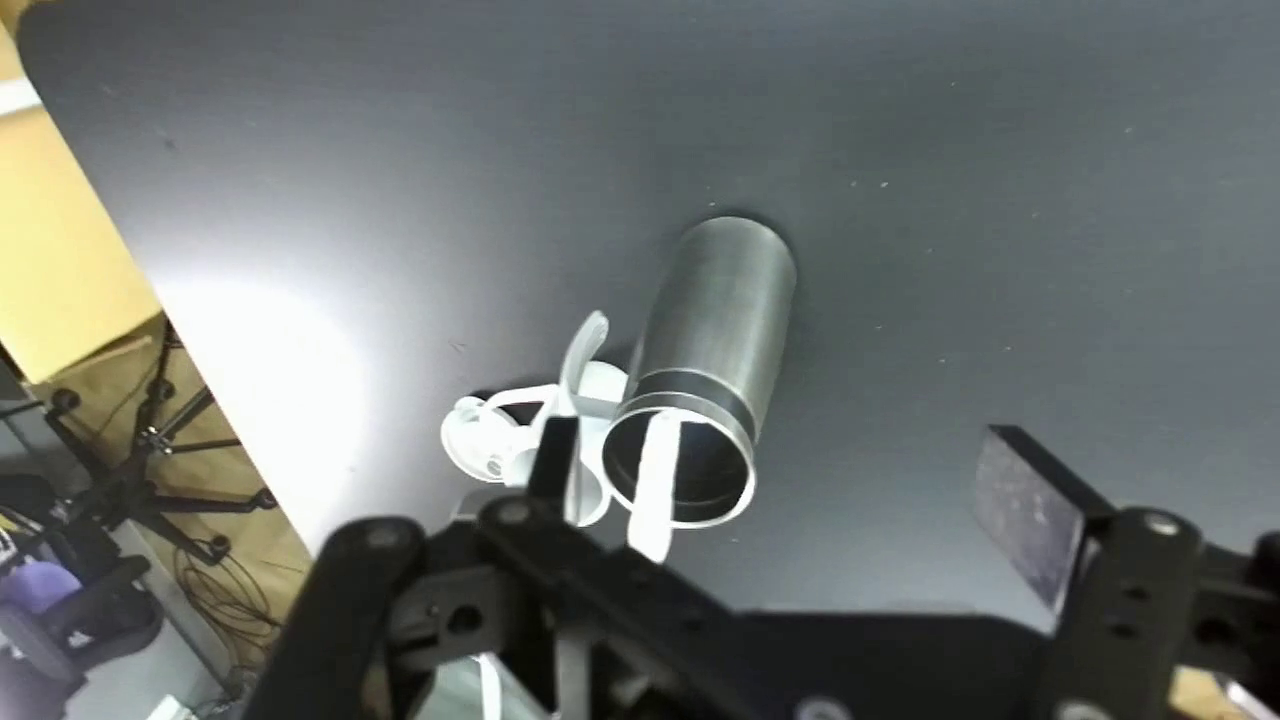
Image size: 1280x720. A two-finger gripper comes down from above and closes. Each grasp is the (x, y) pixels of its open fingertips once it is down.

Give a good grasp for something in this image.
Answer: [[580, 386], [679, 486]]

